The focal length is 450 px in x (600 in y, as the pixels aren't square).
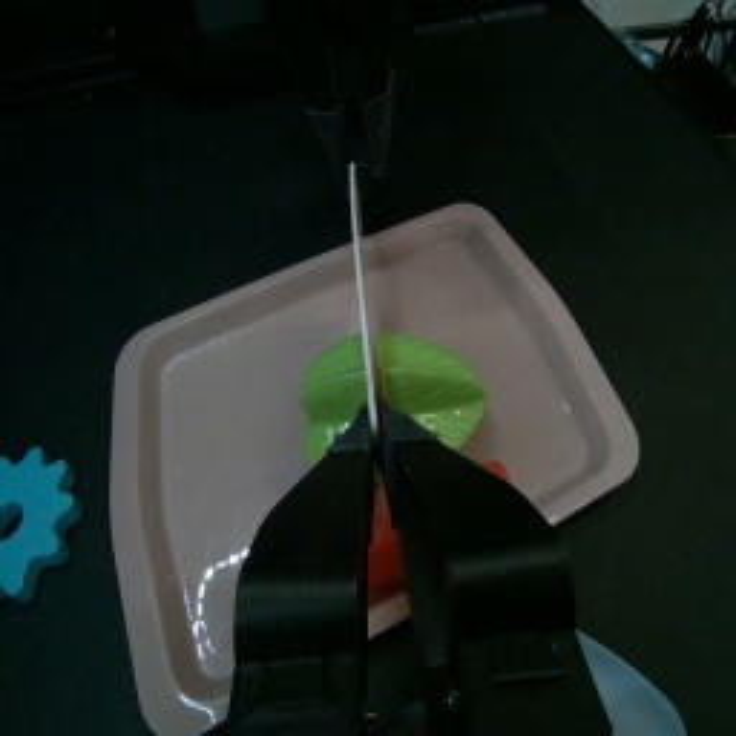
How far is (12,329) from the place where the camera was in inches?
9.31

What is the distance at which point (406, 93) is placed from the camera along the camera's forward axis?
1.099 ft

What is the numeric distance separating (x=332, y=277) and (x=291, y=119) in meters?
0.123

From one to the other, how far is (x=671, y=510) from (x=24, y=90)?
1.506ft

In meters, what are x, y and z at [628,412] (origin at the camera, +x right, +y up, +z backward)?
(0.125, -0.015, -0.216)

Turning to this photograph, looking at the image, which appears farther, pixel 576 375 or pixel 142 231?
pixel 142 231

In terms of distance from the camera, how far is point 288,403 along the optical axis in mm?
215

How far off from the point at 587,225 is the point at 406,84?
0.157m

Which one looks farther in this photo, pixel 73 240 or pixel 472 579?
pixel 73 240

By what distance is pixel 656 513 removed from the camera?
0.194 metres

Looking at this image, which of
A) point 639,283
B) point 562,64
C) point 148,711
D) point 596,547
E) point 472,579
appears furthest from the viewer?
point 562,64

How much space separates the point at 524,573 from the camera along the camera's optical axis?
0.072 m

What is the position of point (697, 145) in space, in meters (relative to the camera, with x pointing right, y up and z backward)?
(0.225, 0.117, -0.307)

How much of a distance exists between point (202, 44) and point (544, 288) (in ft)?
0.892

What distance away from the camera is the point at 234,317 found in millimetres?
233

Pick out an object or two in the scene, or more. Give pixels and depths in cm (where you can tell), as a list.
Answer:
- board (202, 389): 21.9 cm
- knife (360, 274)
- starfruit (401, 395)

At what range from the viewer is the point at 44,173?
293 mm

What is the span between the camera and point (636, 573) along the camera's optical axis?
0.600 feet
